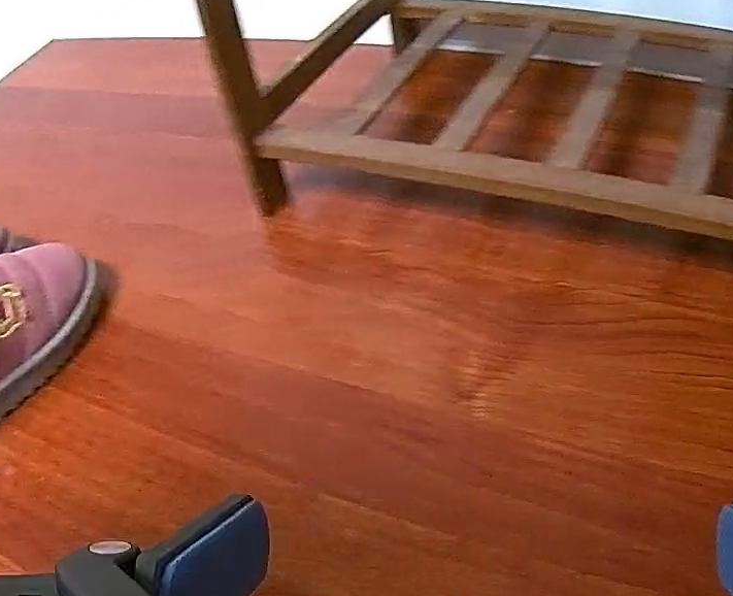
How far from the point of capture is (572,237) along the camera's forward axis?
43.7 centimetres

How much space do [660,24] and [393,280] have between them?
28.2 cm

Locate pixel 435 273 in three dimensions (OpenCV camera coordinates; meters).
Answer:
(0.039, -0.014, 0.437)

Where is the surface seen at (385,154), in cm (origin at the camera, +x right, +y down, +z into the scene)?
(1.0, -8.2, 43.6)

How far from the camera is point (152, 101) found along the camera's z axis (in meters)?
0.662

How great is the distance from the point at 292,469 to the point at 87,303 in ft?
0.606

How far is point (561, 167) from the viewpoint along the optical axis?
1.310 ft

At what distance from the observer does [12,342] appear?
1.355ft

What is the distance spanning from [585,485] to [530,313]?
0.359ft

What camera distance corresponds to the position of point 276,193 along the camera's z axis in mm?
504

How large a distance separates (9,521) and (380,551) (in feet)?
0.673

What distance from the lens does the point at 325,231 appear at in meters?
0.481

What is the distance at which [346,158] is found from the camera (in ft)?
1.450

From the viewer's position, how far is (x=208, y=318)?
0.446 meters

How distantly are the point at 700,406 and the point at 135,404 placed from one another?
0.972 feet

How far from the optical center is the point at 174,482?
1.207ft

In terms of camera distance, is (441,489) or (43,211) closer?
(441,489)

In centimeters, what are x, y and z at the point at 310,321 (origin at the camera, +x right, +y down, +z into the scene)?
(-3.1, 1.3, 42.8)

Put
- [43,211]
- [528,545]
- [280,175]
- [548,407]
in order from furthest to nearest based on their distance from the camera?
[43,211], [280,175], [548,407], [528,545]

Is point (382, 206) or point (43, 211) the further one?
point (43, 211)

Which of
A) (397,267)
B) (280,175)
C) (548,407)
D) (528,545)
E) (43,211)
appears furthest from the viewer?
(43,211)

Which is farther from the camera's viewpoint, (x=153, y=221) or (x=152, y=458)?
(x=153, y=221)

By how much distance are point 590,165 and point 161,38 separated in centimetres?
50.1
